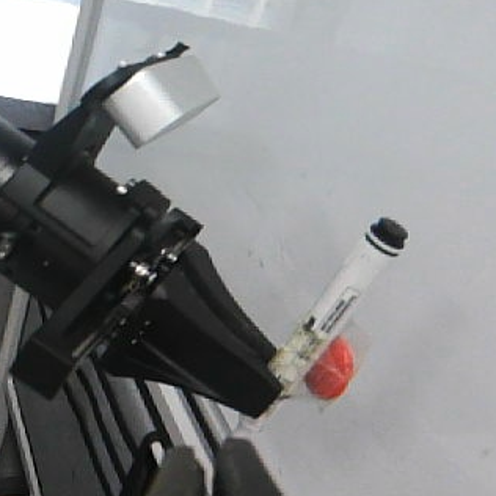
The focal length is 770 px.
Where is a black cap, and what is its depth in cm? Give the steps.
Location: (388, 233)
Edge pixels: (372, 224), (406, 241)
Span in pixels = √((406 - 372)² + (241 - 224)²) = 38 px
Actual span ≈ 1.4 cm
Depth = focal length × actual span / span in pixels = 770 × 1.4 / 38 = 28.4 cm
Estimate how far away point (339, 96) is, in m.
0.458
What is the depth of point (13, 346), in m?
1.119
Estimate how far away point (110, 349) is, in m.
0.319
